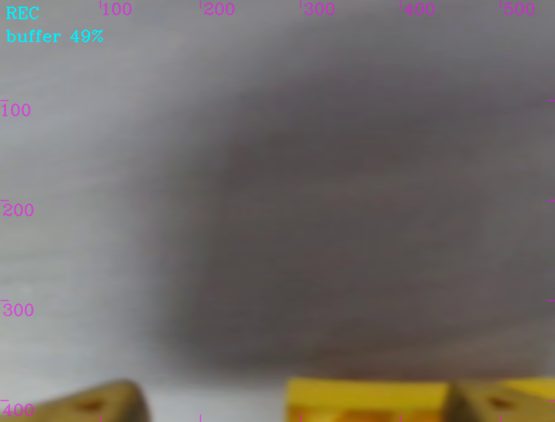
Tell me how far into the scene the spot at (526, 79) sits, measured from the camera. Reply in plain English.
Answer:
The distance between the lens and the spot at (526, 79) is 9 centimeters.
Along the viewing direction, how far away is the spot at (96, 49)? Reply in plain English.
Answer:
The depth of the spot at (96, 49) is 10 centimeters.
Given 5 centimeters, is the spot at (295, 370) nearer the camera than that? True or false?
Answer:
False
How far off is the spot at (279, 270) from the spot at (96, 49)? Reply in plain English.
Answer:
The actual distance between the spot at (96, 49) and the spot at (279, 270) is close to 6 centimeters.
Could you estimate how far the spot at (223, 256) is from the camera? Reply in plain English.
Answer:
Measured from the camera, the spot at (223, 256) is 11 centimeters away.
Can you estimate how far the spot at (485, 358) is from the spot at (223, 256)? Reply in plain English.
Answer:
The spot at (223, 256) and the spot at (485, 358) sit about 6 centimeters from each other.
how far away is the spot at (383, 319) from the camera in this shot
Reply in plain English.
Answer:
The camera is separated from the spot at (383, 319) by 11 centimeters.
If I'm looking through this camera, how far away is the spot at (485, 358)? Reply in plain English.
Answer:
Relative to the camera, the spot at (485, 358) sits at a depth of 11 centimeters.
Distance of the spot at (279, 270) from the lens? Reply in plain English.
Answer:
The spot at (279, 270) sits 11 centimeters from the camera.
